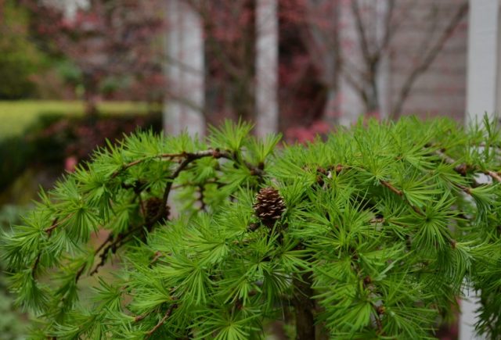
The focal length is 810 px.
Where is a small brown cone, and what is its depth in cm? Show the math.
Location: (268, 205)
Endpoints: (268, 187), (269, 227)
Size in the image = sqrt((269 - 268)^2 + (227 - 187)^2) = 40 px
Actual size ≈ 2.7 cm
Depth = focal length * actual size / size in the image = 810 * 2.7 / 40 = 54.7 cm
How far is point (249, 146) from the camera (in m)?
0.650
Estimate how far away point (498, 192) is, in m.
0.581
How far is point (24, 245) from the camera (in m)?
0.583
